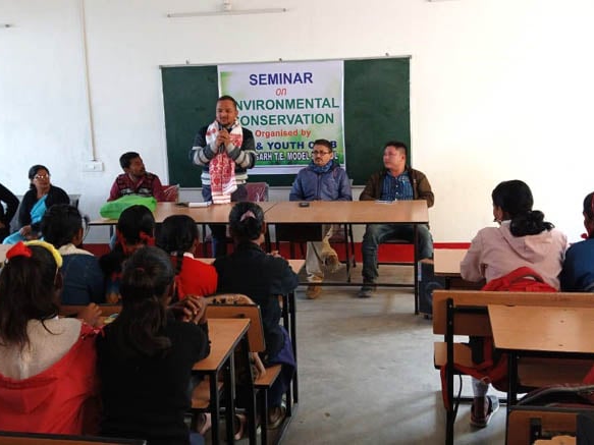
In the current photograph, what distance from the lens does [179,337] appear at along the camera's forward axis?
2043mm

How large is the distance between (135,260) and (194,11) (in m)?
4.89

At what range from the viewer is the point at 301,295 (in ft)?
18.3

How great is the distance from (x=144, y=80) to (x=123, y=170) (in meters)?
0.91

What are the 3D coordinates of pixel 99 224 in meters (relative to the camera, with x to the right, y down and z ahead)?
(-1.46, 0.02, 5.30)

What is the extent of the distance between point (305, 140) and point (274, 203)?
2.95ft

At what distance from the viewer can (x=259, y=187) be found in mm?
6248

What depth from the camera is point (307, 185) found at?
6.11m

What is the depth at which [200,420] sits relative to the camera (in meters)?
2.92

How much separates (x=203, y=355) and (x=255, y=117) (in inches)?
184

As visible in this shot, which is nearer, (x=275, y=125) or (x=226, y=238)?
(x=226, y=238)

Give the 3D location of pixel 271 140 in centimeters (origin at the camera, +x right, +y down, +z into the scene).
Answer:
(-24, -76, 660)

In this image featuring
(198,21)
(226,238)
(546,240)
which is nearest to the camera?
(546,240)

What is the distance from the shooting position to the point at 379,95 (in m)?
6.33

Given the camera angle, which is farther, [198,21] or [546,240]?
[198,21]

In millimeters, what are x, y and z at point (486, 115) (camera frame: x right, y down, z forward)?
(1656, -935, 6182)

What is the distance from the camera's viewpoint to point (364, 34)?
20.5 ft

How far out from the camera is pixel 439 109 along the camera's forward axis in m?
6.25

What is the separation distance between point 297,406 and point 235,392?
0.67 meters

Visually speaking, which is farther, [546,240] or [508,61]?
[508,61]

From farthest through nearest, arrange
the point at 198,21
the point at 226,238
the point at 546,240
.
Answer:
the point at 198,21 → the point at 226,238 → the point at 546,240

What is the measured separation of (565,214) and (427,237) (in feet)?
5.07

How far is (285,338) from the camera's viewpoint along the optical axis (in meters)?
3.16
